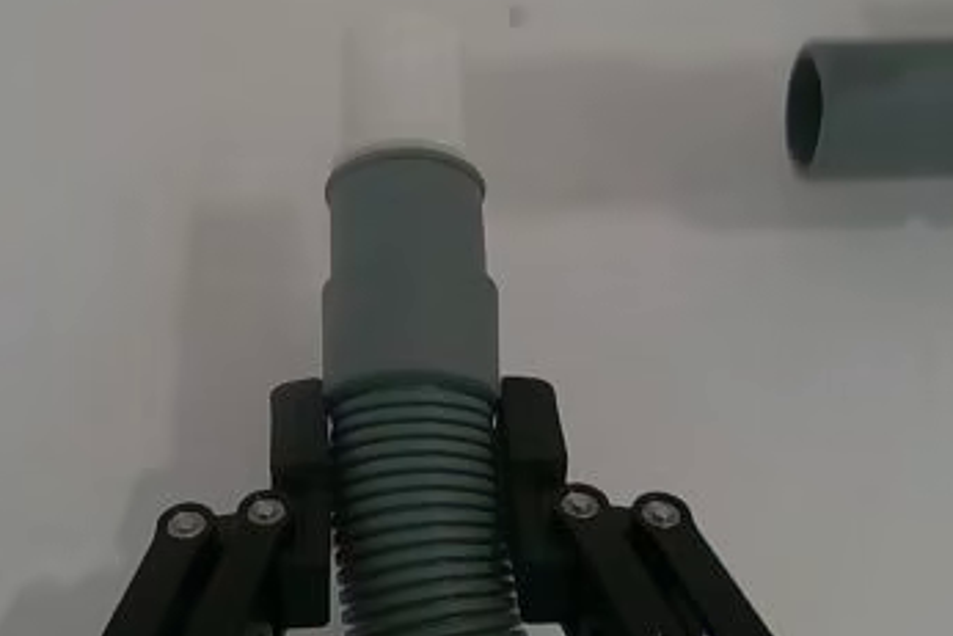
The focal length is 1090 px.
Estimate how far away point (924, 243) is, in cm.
19.1
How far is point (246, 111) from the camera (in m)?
0.195
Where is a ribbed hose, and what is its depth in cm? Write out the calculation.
Location: (417, 518)
Endpoints: (337, 525), (496, 510)
Span in the image = √((496 - 337)² + (525 - 510)²) = 160 px
Physical span ≈ 2.1 cm
Depth = focal length · physical span / span in the image = 1090 · 2.1 / 160 = 14.3 cm
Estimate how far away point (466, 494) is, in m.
0.141
